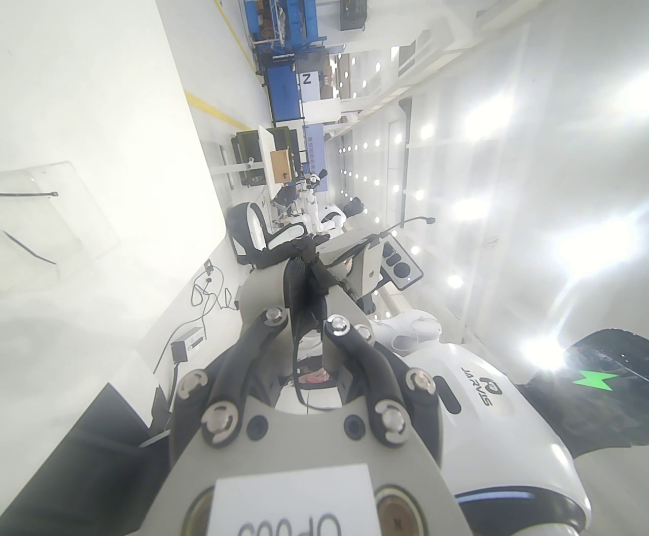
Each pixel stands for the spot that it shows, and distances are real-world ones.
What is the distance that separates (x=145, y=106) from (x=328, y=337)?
1.770ft

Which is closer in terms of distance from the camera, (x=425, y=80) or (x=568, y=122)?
(x=568, y=122)

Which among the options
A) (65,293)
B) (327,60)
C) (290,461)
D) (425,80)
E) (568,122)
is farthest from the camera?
(327,60)

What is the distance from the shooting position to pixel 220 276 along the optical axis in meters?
2.166

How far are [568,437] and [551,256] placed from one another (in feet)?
13.526

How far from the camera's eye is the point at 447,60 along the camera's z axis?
4363 millimetres

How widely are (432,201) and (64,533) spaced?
6046 millimetres

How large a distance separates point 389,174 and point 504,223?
3445 mm

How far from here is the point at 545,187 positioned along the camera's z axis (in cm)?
322.3

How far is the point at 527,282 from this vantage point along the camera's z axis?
140.30 inches

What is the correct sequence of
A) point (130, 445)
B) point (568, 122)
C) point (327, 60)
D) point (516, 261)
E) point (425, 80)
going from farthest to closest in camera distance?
point (327, 60) → point (425, 80) → point (516, 261) → point (568, 122) → point (130, 445)

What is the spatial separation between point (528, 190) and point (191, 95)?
4.588 metres

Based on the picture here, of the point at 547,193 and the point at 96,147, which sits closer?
the point at 96,147

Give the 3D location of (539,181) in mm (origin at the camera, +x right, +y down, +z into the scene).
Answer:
(3298, -1228, 3278)

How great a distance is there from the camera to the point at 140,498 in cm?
55.6

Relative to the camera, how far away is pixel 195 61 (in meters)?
2.257

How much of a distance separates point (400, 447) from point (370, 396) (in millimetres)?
13

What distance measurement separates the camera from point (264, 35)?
4.762 m

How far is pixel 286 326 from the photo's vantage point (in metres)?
0.096

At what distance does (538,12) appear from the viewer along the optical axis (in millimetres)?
3108

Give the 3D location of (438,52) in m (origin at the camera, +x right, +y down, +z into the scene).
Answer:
(2.366, -3.984, 4.223)

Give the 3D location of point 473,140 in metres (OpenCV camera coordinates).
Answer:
(2.946, -2.282, 4.121)

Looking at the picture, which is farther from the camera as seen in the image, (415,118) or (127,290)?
(415,118)
